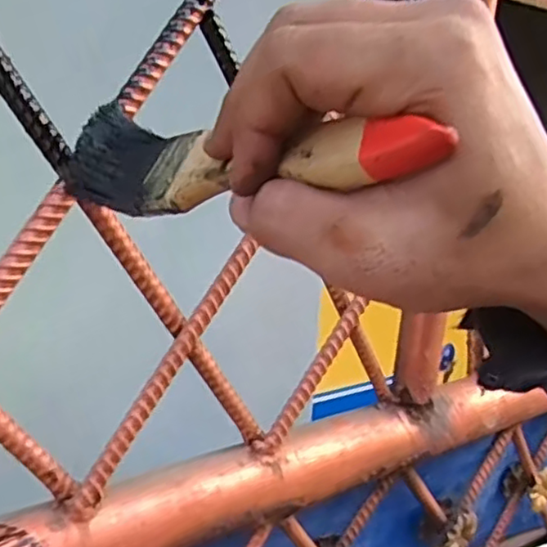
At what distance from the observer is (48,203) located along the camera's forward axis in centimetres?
27.3

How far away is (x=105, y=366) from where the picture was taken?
1.368 ft

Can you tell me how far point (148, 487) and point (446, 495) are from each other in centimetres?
30.8

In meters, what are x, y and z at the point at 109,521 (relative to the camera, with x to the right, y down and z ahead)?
(-0.082, 0.124, 0.324)

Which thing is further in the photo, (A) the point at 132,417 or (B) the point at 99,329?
(B) the point at 99,329

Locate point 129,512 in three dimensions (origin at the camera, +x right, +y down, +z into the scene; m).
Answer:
(-0.074, 0.122, 0.331)

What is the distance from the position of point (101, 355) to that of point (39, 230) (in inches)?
6.35

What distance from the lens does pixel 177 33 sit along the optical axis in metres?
0.287

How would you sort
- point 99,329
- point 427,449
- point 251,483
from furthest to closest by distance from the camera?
point 427,449 → point 99,329 → point 251,483

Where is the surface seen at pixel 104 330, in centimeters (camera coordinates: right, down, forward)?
(-10.9, 3.7, 41.4)

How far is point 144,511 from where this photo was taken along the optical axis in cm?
33.5

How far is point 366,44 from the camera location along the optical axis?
0.160m

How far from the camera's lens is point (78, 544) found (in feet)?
1.021

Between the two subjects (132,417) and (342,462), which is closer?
(132,417)

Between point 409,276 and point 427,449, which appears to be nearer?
point 409,276

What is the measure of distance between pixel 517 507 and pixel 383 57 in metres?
0.606

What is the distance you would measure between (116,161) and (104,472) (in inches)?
6.07

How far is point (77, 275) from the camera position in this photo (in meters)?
0.402

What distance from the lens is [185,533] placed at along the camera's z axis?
34.6 cm

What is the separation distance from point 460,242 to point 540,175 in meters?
0.029

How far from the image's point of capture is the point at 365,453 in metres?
0.427

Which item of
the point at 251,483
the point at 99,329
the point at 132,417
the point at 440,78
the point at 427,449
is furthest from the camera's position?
the point at 427,449

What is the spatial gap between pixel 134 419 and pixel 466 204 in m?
0.219
